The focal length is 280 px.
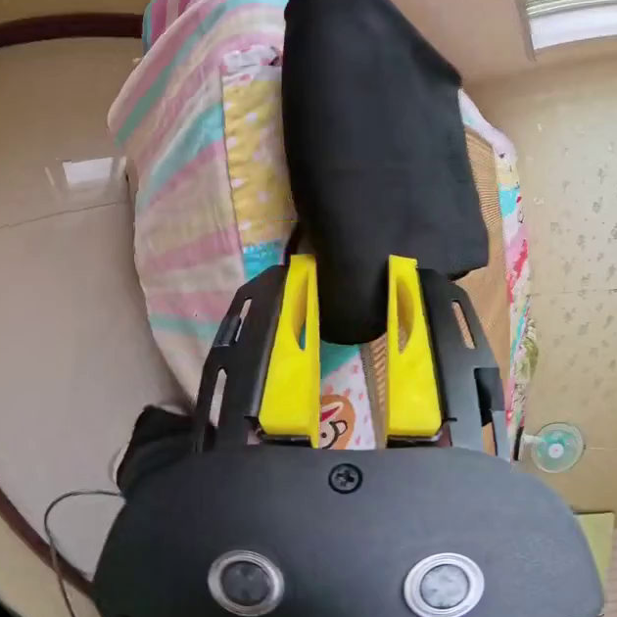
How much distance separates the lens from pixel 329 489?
0.166 feet

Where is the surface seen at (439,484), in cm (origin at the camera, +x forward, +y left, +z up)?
(4.7, -2.4, -3.7)

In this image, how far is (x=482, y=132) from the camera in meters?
0.694

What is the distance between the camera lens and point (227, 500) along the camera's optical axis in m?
0.051

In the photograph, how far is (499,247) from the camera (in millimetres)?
769

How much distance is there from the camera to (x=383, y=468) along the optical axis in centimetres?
5.2

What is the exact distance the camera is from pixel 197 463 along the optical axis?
5.7 cm

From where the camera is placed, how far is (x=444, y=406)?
0.217ft

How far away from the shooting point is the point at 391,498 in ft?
0.155

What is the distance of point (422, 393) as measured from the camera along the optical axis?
0.070 meters

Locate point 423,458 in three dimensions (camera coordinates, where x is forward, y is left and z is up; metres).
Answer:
(0.051, -0.023, -0.033)

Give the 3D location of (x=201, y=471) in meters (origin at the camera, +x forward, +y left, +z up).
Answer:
(0.056, 0.025, -0.037)
